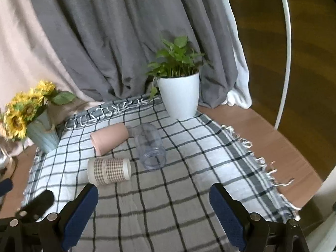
- what is distance between the pink cup at (109, 138) and the pale blue vase at (43, 133)
(in millimeters) Leave out the unit.
= 301
- what depth is the pink cup at (109, 138) at
(in millimeters) Leave out the unit.
= 428
- Would you mind estimating how wide the white pot at (180, 94) is, in millimeters? Leave out the unit.
= 122
